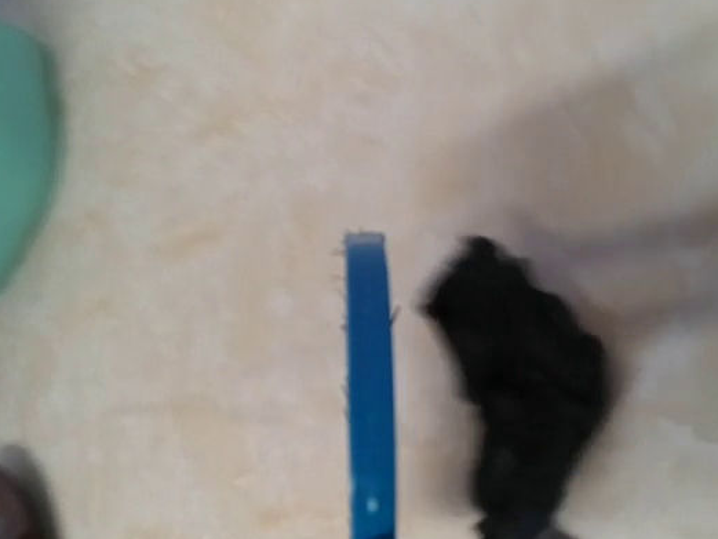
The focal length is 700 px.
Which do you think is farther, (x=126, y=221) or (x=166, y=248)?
(x=126, y=221)

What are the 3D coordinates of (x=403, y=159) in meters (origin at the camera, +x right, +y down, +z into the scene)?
(0.015, -0.038, 0.243)

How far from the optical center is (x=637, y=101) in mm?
185

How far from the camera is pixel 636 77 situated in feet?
0.611

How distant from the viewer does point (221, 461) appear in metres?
0.293

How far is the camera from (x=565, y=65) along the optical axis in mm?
202

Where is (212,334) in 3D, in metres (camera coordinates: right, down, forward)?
(-0.065, 0.029, 0.308)

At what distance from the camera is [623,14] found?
19.0cm

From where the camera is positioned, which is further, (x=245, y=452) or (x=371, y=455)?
(x=245, y=452)

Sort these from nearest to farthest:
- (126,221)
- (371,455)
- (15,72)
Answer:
(371,455), (126,221), (15,72)

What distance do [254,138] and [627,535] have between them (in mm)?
217

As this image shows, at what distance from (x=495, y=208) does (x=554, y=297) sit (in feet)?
0.116

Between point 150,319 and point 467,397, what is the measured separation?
200 mm

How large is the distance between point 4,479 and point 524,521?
1.208 ft

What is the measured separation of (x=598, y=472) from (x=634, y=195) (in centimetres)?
7.6

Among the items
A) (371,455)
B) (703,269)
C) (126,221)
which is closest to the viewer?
(371,455)

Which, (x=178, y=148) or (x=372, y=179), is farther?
(x=178, y=148)

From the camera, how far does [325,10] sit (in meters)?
0.280

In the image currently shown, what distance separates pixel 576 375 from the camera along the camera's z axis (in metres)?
0.181

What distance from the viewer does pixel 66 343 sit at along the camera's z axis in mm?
413

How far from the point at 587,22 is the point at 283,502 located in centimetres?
20.2

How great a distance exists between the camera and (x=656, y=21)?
0.183 meters

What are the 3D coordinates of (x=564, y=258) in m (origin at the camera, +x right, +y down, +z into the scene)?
(0.059, -0.003, 0.196)
